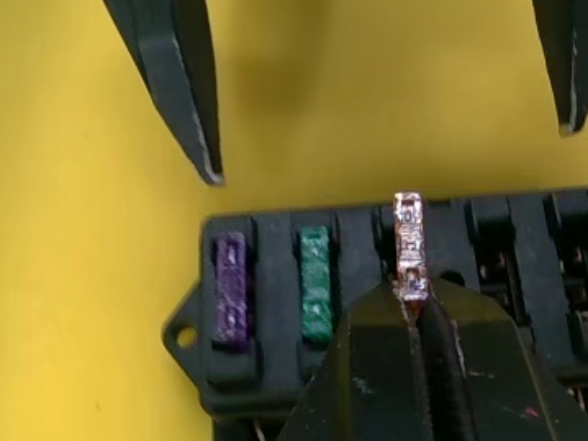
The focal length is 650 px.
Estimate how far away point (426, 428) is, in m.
0.065
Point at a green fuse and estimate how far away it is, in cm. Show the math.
Location: (316, 313)
Endpoints: (314, 228), (317, 343)
Apparent size = √((317 - 314)² + (343 - 228)²) = 115 px
Real size ≈ 2.0 cm
Depth = focal length × real size / apparent size = 650 × 2.0 / 115 = 11.3 cm
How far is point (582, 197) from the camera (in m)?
0.116
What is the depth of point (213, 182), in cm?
13.4
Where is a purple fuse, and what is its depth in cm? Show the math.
Location: (233, 313)
Endpoints: (230, 233), (230, 348)
Apparent size = 348 - 233 = 115 px
Real size ≈ 2.0 cm
Depth = focal length × real size / apparent size = 650 × 2.0 / 115 = 11.3 cm
